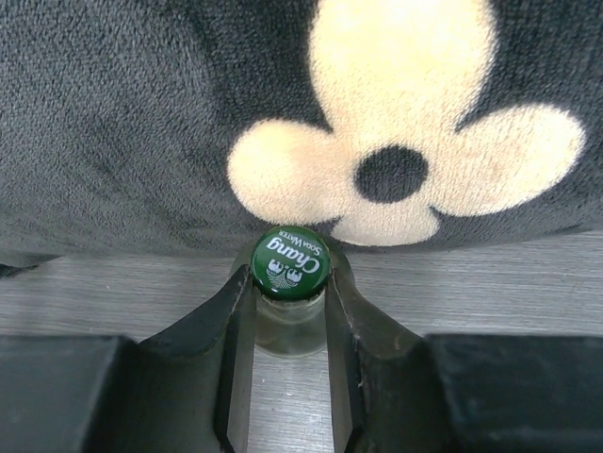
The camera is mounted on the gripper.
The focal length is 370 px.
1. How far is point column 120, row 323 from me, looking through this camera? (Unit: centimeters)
That's 30.0 cm.
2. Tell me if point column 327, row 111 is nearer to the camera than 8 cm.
nope
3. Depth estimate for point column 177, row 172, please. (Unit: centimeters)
Roughly 12.5 cm.
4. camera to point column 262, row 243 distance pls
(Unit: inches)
About 5.0 in from the camera.
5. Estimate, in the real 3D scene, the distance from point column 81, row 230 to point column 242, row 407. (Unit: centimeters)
Looks like 11.9 cm.
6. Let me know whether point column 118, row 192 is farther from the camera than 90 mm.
yep
